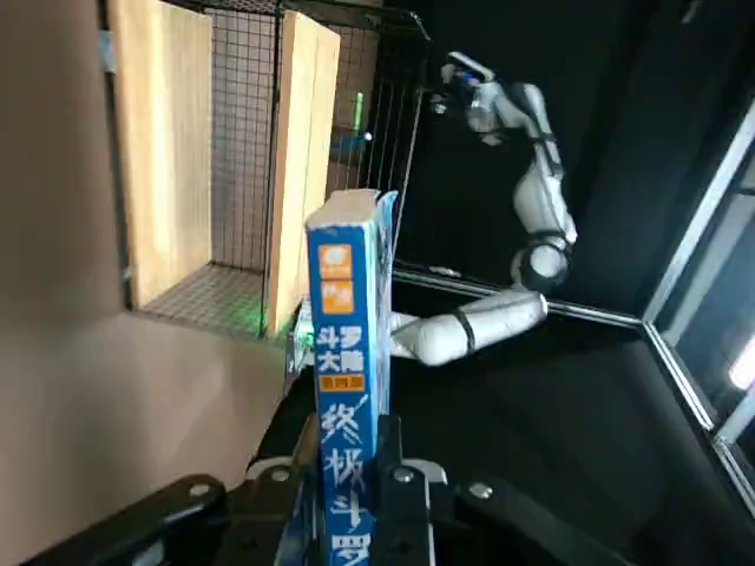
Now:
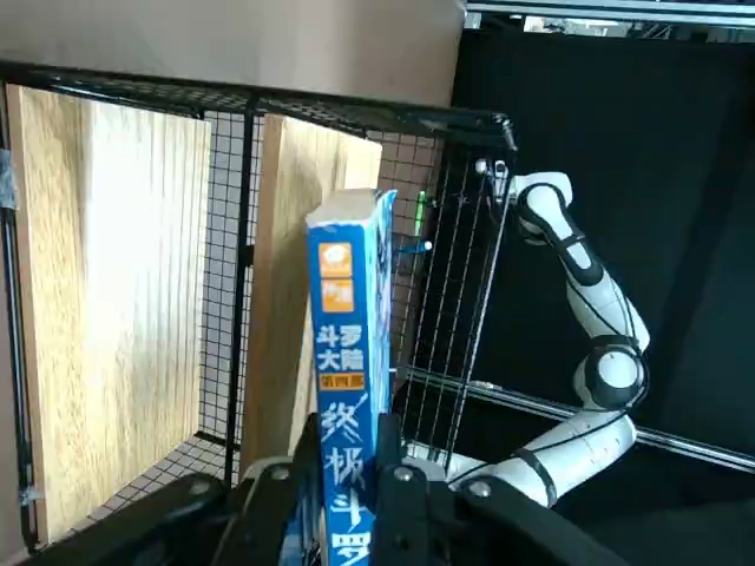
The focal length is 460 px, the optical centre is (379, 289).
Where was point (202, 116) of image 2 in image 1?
[203, 11]
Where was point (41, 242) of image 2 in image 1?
[130, 97]
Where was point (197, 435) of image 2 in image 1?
[210, 262]
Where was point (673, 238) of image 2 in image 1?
[575, 135]
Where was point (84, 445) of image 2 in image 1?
[154, 245]
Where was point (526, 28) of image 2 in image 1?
out of view
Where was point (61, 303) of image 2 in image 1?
[140, 142]
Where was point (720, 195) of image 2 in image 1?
[612, 95]
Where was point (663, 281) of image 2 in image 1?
[566, 172]
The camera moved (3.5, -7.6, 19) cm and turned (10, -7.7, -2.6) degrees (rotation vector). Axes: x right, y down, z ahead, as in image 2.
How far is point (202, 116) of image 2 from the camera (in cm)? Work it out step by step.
In image 1: (203, 11)
Lens distortion: small
Corrected for the turn = (203, 11) rotated by (-10, 7.7, 2.6) degrees = (291, 114)
Disparity in x = 291 − 202 = 89 px
Pixels from centre = 291 − 379 = -88 px
Depth = (focal length × move right − pixels from centre × move ahead) / disparity = (460 × 3.5 − (-88) × 19) / 89 = (1610 − (-1672)) / 89 = 3282 / 89 = 36.9 cm
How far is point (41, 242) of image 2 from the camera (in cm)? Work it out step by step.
In image 1: (130, 97)
Lens distortion: small
Corrected for the turn = (130, 97) rotated by (-10, 7.7, 2.6) degrees = (222, 185)
Disparity in x = 222 − 41 = 181 px
Pixels from centre = 222 − 379 = -157 px
Depth = (focal length × move right − pixels from centre × move ahead) / disparity = (460 × 3.5 − (-157) × 19) / 181 = (1610 − (-2983)) / 181 = 4593 / 181 = 25.4 cm
